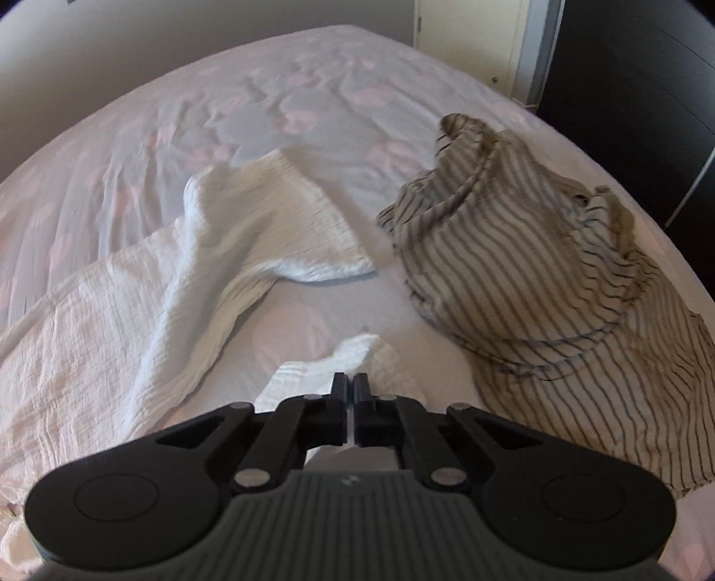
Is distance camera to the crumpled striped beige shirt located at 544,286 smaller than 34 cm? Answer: yes
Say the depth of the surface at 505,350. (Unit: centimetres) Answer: 26.0 cm
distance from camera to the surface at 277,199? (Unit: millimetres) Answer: 397 mm
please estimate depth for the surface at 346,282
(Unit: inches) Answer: 13.3 in
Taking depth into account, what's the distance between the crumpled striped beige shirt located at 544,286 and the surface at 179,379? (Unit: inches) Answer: 13.4 in
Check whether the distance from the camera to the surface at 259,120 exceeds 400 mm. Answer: yes
